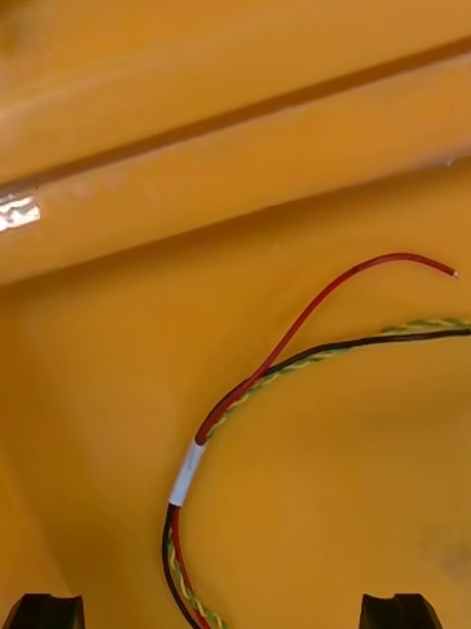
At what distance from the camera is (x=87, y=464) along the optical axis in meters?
0.196

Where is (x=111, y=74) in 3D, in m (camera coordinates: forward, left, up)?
(0.104, 0.021, 0.041)

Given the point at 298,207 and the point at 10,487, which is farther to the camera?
the point at 10,487

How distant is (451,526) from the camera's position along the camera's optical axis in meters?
0.196

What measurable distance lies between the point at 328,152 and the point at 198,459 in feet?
0.382

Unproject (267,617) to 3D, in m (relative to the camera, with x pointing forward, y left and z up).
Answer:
(0.209, -0.011, -0.104)

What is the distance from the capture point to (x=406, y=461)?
0.191 m

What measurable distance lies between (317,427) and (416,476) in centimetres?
3.6

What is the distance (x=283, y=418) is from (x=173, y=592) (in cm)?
7.4

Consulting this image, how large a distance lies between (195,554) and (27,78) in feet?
0.512

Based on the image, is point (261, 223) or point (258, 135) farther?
point (261, 223)

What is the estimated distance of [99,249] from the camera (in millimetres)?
111

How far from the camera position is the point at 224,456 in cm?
19.3

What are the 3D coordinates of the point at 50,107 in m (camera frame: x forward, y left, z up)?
(0.106, 0.032, 0.036)

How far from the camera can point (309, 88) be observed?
0.102 meters

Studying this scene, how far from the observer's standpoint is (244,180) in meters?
0.106

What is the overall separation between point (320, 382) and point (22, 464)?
10.0cm

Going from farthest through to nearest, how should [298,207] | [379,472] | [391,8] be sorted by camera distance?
[379,472], [298,207], [391,8]

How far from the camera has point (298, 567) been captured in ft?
0.666

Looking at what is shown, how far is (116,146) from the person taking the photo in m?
0.106

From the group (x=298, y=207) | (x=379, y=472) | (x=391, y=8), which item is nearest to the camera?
(x=391, y=8)
